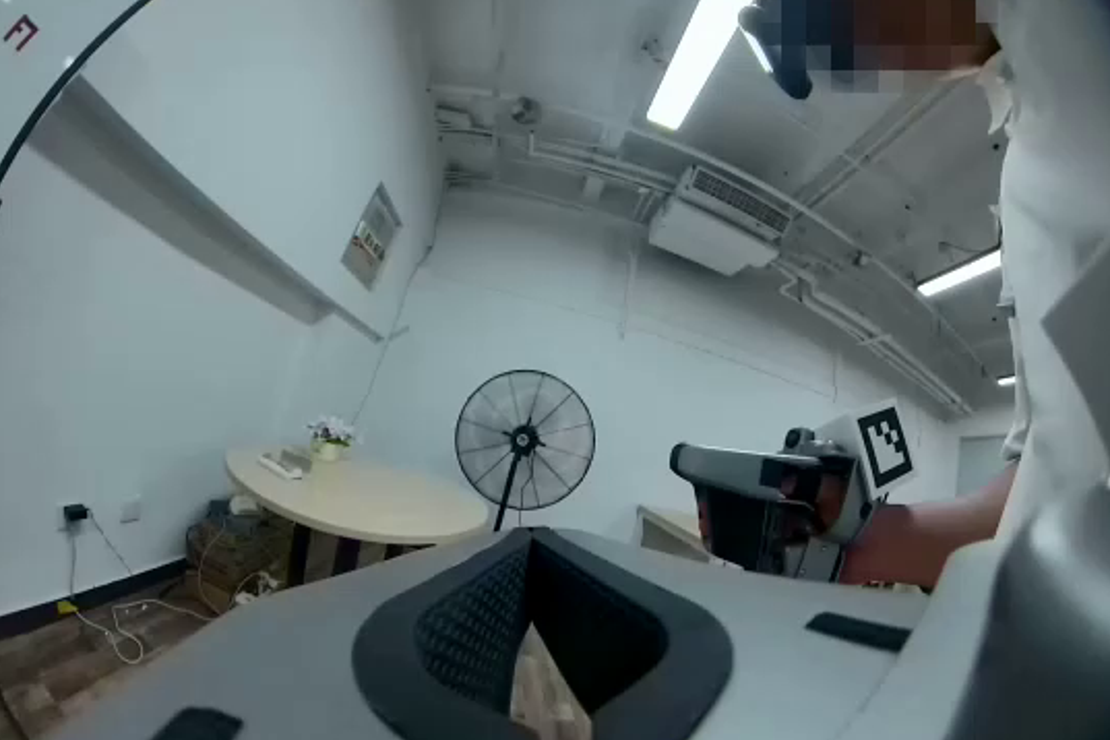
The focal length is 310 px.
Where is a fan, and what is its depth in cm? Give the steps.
Location: (528, 420)
Edge pixels: (494, 379), (555, 501)
Span in pixels = √((555 - 494)² + (501 - 379)²) = 136 px
Actual span ≈ 78.5 cm
Distance from the camera = focal length · actual span / span in pixels = 310 · 78.5 / 136 = 178.9 cm
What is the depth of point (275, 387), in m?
1.40
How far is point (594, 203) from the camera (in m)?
2.65
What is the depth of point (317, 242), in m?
1.24
